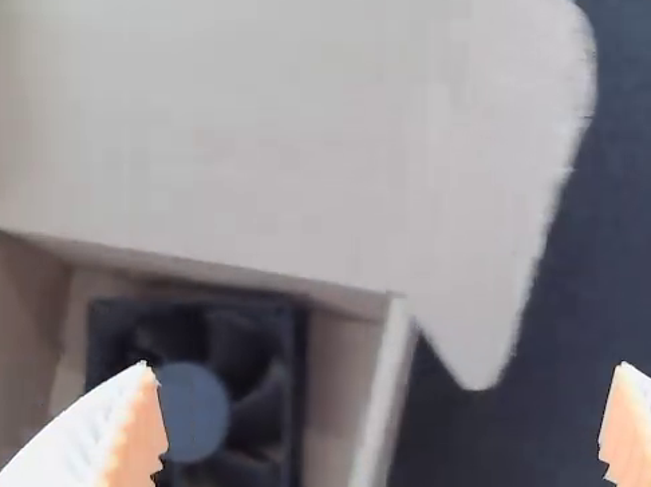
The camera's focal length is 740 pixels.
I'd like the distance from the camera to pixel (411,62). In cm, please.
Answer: 20.2 cm or so.
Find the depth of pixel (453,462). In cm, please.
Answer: 29.8 cm.
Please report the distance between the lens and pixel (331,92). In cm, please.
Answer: I'd say 21.2 cm.
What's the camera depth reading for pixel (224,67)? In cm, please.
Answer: About 21.6 cm from the camera.
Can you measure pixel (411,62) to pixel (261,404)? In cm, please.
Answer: I'd say 15.4 cm.
